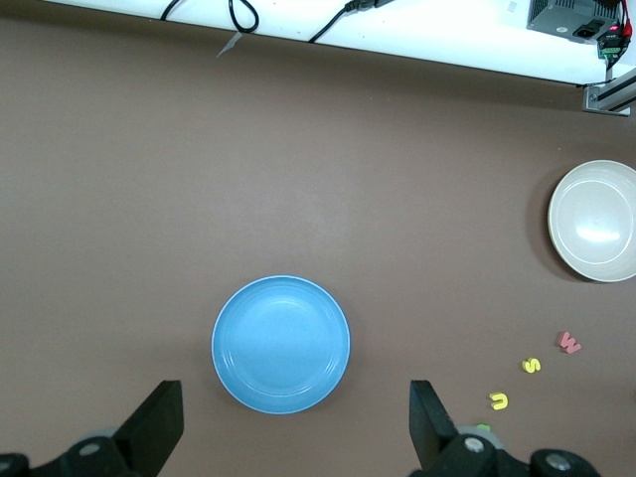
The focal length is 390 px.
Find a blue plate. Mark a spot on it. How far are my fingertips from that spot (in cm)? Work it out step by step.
Where the fingertips would meet: pixel (296, 388), depth ≈ 16.4 cm
Blue plate: pixel (281, 330), depth ≈ 57.1 cm
Ahead = object depth − fingertip depth = 57.1 − 16.4 = 40.7 cm
Right of the fingertips ≈ -4.8 cm
Down from the fingertips ≈ 6.7 cm
Straight-line distance = √(ahead² + right² + down²) = √(40.7² + (-4.8)² + 6.7²) = 41.5 cm
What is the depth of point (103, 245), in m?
0.562
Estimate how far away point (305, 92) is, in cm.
60.6
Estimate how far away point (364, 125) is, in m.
0.611
